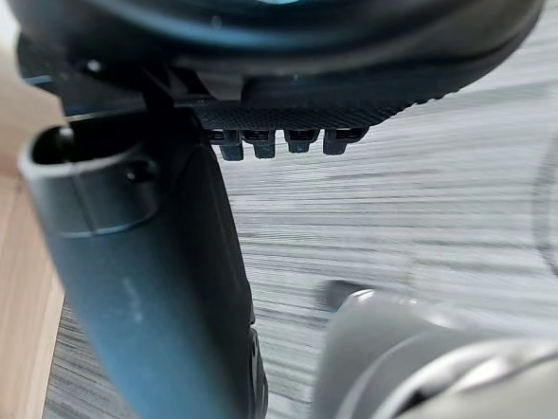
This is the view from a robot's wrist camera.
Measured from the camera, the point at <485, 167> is 49.2 cm away.
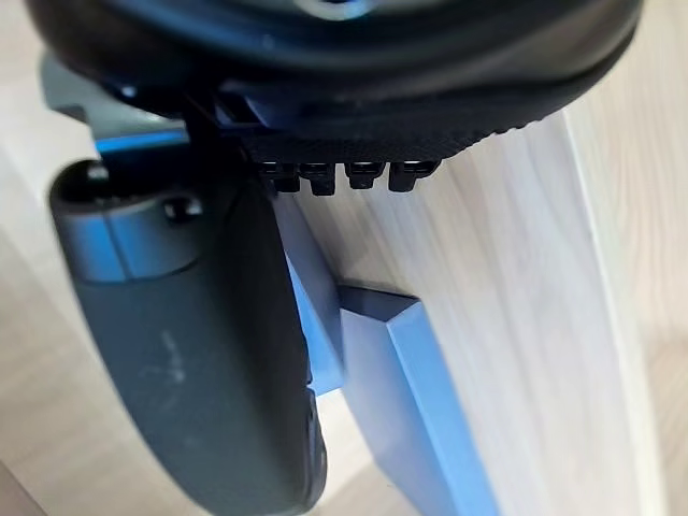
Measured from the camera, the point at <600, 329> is 12.9 cm away.
